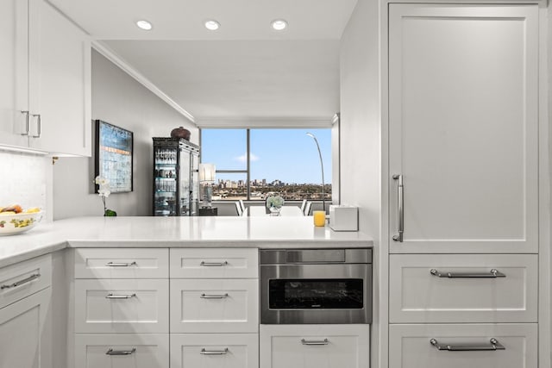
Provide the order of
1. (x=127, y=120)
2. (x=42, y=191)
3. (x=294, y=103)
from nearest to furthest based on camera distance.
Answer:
(x=42, y=191) < (x=127, y=120) < (x=294, y=103)

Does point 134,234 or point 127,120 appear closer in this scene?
point 134,234

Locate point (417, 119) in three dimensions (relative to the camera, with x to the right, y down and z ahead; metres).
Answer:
(0.65, -0.30, 1.62)

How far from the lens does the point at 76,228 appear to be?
7.18ft

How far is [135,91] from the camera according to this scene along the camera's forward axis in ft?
14.9

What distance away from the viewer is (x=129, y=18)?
2201 mm

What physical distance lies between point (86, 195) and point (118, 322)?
76.6 inches

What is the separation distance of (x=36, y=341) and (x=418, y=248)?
1.75 meters

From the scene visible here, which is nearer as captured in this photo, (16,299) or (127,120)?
(16,299)

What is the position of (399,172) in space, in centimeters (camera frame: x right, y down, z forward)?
(57, -5, 161)

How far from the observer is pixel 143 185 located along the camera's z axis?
484 centimetres

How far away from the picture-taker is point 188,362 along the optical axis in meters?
1.73

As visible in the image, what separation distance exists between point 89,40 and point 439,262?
8.36 feet

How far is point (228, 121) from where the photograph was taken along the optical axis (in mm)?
8172

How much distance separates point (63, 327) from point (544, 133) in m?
2.44

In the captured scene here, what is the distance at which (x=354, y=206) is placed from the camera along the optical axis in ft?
6.98

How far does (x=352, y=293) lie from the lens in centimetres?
175

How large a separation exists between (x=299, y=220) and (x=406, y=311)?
113cm

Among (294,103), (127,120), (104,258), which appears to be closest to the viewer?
(104,258)

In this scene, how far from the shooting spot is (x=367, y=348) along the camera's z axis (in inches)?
68.2

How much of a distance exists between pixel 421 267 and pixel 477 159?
0.56 metres

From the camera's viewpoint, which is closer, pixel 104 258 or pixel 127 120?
pixel 104 258

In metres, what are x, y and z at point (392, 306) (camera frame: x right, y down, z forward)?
(0.54, 0.56, 1.63)
